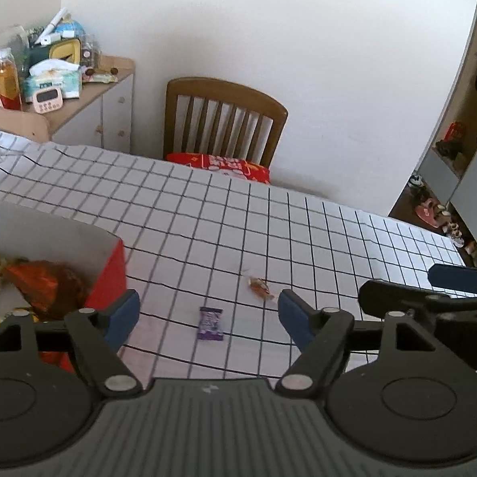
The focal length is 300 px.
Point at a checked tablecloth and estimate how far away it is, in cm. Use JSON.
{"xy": [293, 228], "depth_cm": 50.3}
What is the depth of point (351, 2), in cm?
75.2
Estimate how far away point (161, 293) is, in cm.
36.8
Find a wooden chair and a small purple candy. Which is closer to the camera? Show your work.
Wooden chair: pixel (224, 124), depth ≈ 111.2 cm
Small purple candy: pixel (210, 323), depth ≈ 33.7 cm
Compare the depths: 33.7 < 111.2
Closer to the camera: small purple candy
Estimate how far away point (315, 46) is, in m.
0.892
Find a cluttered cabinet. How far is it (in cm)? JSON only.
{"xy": [81, 120], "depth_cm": 71.8}
